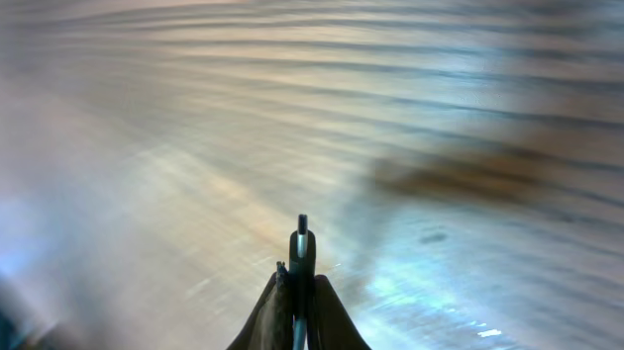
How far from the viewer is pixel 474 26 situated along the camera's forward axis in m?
0.084

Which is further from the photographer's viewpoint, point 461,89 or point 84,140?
point 84,140

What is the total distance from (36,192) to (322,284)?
1.152 feet

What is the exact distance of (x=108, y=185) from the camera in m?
0.221

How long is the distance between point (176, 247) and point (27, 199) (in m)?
0.250

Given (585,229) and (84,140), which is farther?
(84,140)

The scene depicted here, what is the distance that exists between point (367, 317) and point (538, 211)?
7.9 cm

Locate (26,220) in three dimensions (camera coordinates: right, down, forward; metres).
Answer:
(-0.322, 0.052, 0.356)

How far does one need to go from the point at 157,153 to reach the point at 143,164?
2.0 centimetres

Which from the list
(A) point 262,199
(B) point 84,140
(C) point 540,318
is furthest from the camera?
(B) point 84,140

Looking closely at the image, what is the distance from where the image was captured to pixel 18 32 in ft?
0.716

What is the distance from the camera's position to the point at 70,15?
17.9cm

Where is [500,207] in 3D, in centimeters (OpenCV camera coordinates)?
(5.6, 0.9, 9.5)

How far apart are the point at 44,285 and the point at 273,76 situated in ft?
1.532

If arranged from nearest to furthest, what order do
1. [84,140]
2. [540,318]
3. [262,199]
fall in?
[540,318]
[262,199]
[84,140]

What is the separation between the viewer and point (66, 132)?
0.230m

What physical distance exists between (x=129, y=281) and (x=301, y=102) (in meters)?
0.227

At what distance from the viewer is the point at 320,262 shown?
14.0 centimetres

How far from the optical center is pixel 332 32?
0.104 metres

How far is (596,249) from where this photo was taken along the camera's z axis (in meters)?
0.086

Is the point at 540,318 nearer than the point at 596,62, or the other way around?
the point at 596,62

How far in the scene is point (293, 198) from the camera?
13.6cm

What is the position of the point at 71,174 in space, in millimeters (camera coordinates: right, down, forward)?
(-188, 0, 247)
